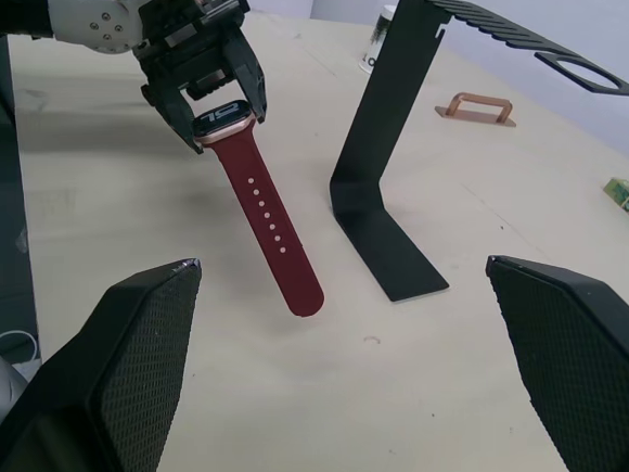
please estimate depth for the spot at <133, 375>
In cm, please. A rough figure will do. 6 centimeters
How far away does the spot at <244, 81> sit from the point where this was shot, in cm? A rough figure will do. 25 centimeters
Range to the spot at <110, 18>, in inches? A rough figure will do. 12 inches
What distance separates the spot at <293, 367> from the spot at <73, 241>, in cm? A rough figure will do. 16 centimeters
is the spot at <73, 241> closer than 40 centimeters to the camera Yes
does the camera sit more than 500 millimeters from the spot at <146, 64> No
